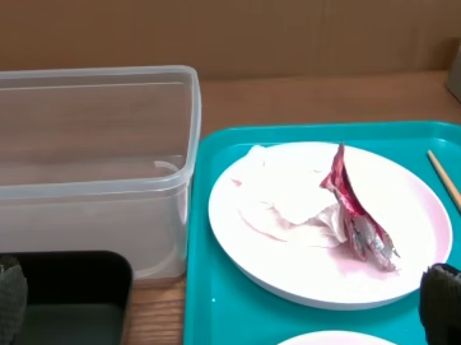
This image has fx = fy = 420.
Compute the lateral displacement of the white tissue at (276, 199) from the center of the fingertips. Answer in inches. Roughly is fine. 2 inches to the right
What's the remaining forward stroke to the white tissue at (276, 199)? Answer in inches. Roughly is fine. 9 inches
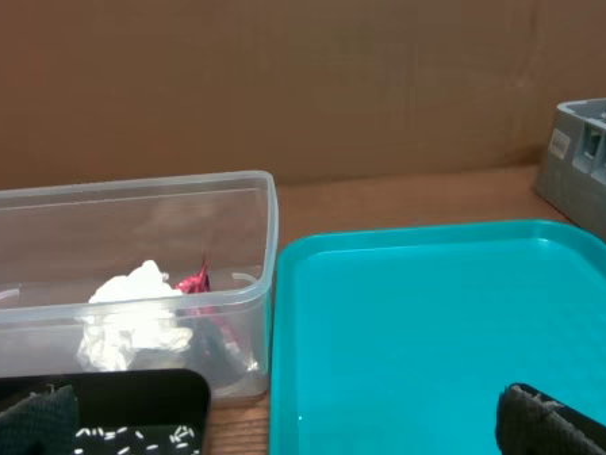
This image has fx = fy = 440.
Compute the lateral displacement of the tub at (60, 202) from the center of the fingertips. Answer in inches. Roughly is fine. 8 inches to the left
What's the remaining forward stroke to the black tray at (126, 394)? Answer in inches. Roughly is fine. 5 inches
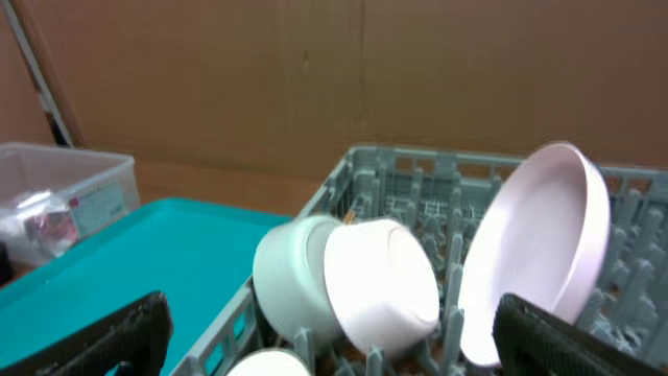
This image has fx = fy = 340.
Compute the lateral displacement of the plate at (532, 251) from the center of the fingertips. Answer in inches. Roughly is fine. 7 inches to the right
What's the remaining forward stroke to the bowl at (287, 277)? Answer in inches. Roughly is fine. 5 inches
